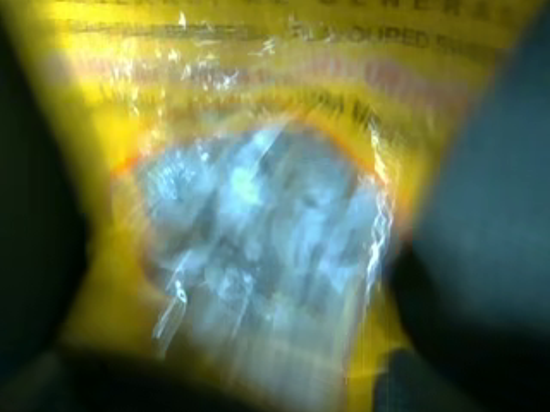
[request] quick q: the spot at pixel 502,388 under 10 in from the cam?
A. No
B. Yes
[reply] B
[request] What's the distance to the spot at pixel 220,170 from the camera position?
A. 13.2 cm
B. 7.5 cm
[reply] A
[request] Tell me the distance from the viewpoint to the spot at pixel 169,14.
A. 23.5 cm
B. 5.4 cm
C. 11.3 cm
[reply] C
